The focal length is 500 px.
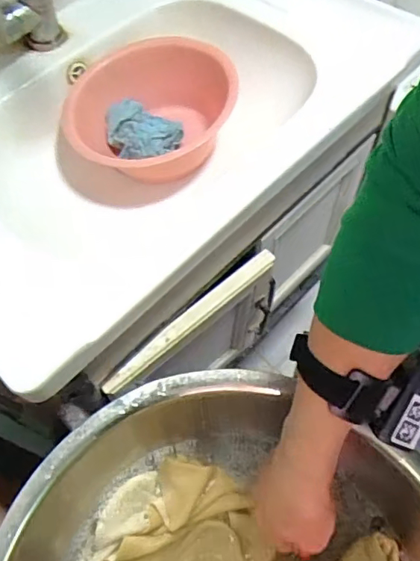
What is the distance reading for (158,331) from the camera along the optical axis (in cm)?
54.3

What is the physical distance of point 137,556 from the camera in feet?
1.520

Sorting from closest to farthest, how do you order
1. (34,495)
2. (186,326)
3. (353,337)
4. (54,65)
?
(353,337) < (34,495) < (186,326) < (54,65)

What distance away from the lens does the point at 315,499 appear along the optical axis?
1.232 ft

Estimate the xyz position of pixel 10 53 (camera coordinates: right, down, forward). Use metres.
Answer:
(-0.266, -0.302, 0.620)

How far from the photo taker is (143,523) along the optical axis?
1.543 ft

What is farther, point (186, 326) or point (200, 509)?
point (186, 326)

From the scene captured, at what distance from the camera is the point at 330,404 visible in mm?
346

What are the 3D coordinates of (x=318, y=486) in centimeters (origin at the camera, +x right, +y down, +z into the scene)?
(7.6, 14.3, 37.3)

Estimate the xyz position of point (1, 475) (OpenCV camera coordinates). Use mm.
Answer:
(-311, 288, 758)

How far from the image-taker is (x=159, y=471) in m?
0.491

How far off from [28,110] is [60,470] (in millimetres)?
456

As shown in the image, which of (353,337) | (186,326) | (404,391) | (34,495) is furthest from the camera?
(186,326)

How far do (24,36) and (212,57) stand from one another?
0.252 metres

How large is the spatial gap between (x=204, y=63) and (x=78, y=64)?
171mm

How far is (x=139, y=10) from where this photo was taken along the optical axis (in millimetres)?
728

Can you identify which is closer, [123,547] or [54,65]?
[123,547]

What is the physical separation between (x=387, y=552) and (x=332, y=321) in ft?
0.784

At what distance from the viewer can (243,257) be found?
1.951ft

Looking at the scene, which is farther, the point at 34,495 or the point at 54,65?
the point at 54,65

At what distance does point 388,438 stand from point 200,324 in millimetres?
249

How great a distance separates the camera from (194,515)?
0.478 m

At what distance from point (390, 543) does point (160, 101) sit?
569mm
